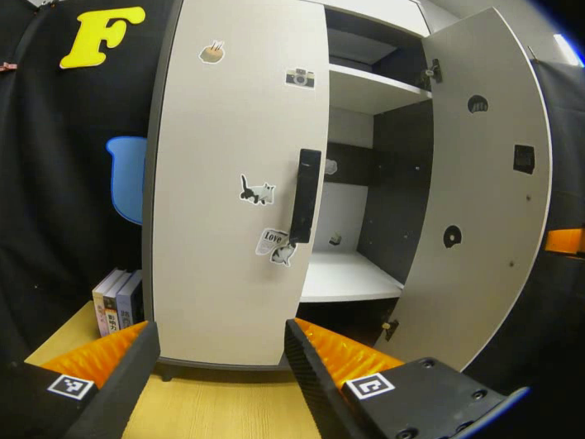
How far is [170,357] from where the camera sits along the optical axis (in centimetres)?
45.1

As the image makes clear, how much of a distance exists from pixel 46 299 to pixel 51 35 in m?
1.19

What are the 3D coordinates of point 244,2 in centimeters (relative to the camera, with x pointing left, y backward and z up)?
(4.7, -30.9, 42.6)

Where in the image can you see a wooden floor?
(222, 428)

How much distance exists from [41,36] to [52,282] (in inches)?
43.16

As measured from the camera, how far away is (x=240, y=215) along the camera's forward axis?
0.40 metres

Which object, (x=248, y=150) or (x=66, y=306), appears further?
(x=66, y=306)

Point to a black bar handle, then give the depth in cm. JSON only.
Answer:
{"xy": [305, 195], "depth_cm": 37.3}

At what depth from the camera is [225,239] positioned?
40.1 centimetres

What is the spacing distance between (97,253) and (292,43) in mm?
887

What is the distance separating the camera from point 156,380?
495 mm

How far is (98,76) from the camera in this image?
558 mm

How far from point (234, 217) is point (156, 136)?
0.601ft

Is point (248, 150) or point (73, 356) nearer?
point (73, 356)

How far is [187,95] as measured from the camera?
330 millimetres

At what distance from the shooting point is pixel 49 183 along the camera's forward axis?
0.58 m

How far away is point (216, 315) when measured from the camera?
1.435 ft

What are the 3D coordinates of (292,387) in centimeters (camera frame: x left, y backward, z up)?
(-3.6, -55.7, -48.7)

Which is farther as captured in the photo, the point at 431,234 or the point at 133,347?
the point at 431,234
